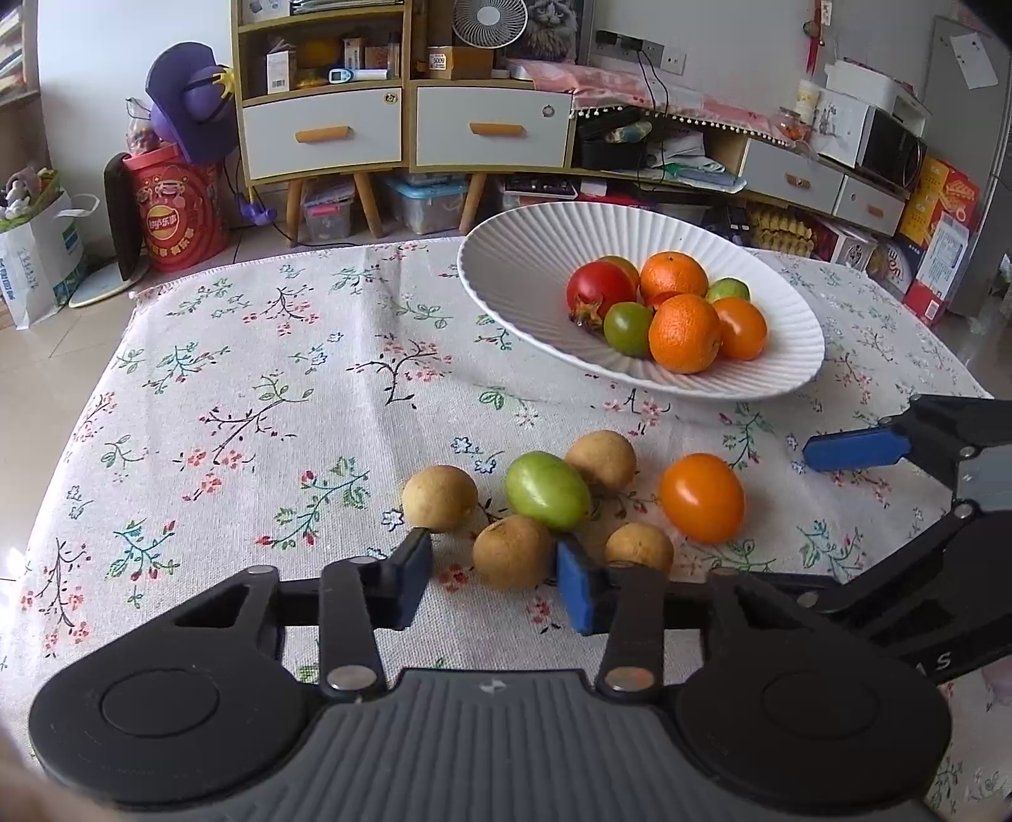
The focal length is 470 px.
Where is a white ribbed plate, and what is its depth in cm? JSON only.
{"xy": [506, 265], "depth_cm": 25.0}
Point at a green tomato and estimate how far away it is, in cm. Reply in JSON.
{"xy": [548, 490], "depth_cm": 15.6}
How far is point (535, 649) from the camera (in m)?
0.140
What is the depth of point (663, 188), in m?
1.079
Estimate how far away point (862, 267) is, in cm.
130.0
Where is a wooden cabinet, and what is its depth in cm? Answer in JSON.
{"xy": [405, 119], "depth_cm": 85.1}
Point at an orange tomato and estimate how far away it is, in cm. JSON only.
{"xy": [703, 497], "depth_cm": 15.7}
